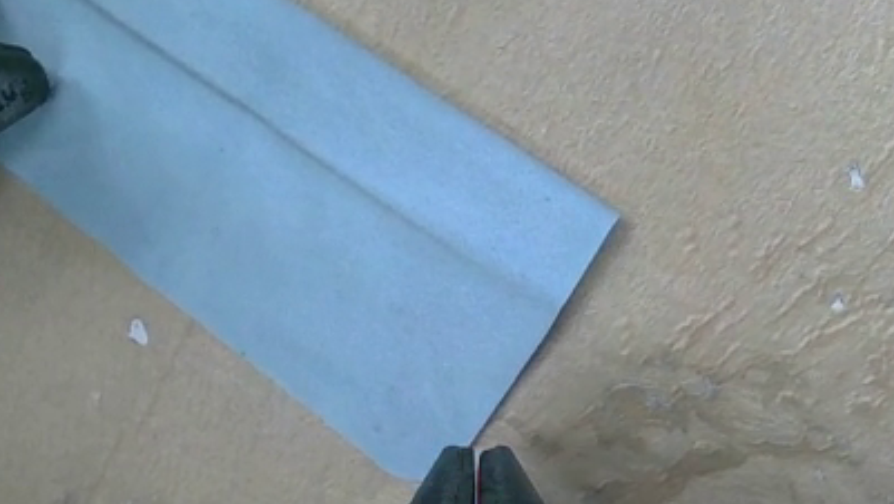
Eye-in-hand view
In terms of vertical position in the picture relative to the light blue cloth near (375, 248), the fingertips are further down.
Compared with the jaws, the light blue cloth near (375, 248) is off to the left.
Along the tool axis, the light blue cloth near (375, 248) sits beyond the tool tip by 39 millimeters.
